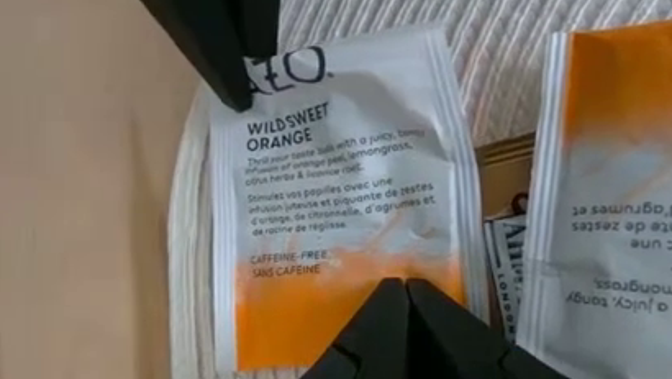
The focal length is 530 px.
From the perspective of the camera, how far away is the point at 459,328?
0.08 m

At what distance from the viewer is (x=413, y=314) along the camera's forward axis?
0.09 m

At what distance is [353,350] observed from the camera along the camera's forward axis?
71mm

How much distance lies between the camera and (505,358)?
0.07 metres

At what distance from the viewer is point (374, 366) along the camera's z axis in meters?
0.07

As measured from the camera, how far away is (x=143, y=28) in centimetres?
15.7

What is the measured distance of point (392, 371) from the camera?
0.213 feet
